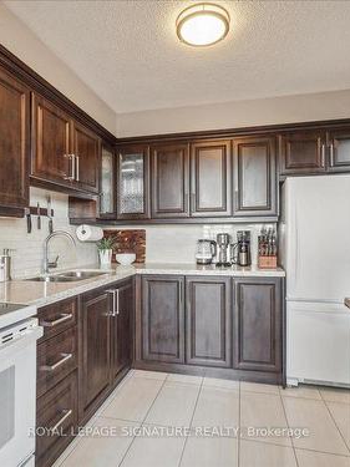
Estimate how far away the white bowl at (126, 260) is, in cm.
322.1
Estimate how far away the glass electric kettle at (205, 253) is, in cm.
319.5
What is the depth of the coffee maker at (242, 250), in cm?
310.0
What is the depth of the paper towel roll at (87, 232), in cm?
286.1
